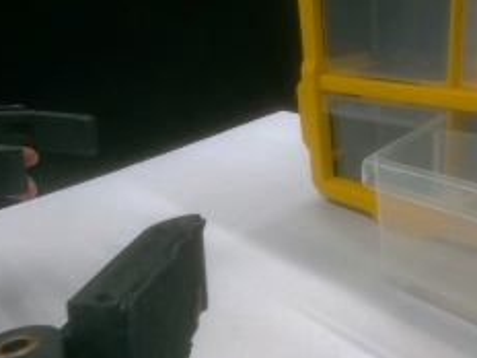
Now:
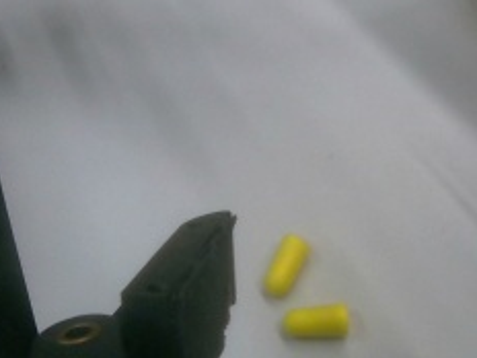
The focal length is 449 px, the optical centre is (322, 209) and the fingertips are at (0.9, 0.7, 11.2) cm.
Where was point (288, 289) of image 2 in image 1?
out of view
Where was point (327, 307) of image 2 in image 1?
out of view
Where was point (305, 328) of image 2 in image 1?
out of view
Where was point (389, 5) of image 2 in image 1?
[265, 221]
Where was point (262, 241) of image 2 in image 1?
out of view
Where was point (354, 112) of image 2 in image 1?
[250, 293]
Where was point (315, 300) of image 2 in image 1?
out of view
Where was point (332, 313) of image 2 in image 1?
out of view
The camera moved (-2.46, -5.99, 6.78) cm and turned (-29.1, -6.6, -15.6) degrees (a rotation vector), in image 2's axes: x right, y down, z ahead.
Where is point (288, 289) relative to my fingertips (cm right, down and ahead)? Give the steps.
Same point in image 1: out of view, so can't triangulate
Depth by eye ≈ 17.6 cm
Right of the camera = (x - centre x) × depth / focal length = (288 - 322) × 17.6 / 449 = -1.3 cm
Down from the camera = (y - centre y) × depth / focal length = (289 - 209) × 17.6 / 449 = 3.1 cm
Offset = (right, down, depth) - fingertips = (-1.3, 3.1, 17.6) - (0.9, 0.7, 11.2) = (-2.2, 2.4, 6.4) cm
Between the fingers? no
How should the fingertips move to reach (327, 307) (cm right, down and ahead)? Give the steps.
Same point in image 1: out of view, so can't triangulate
Depth by eye ≈ 16.8 cm
Right of the camera = (x - centre x) × depth / focal length = (327 - 322) × 16.8 / 449 = 0.2 cm
Down from the camera = (y - centre y) × depth / focal length = (307 - 209) × 16.8 / 449 = 3.7 cm
Offset = (right, down, depth) - fingertips = (0.2, 3.7, 16.8) - (0.9, 0.7, 11.2) = (-0.7, 3.0, 5.6) cm
Between the fingers? no
